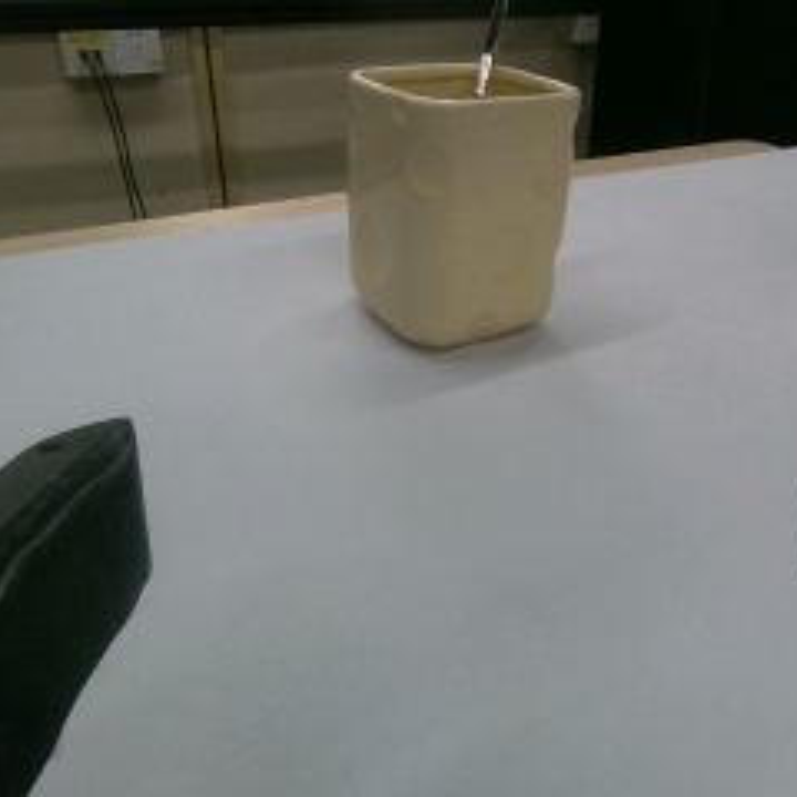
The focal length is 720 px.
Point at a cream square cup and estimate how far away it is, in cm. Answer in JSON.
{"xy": [456, 157], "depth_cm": 27.5}
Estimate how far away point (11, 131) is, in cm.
127.2
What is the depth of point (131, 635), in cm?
19.7
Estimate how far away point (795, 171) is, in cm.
58.8
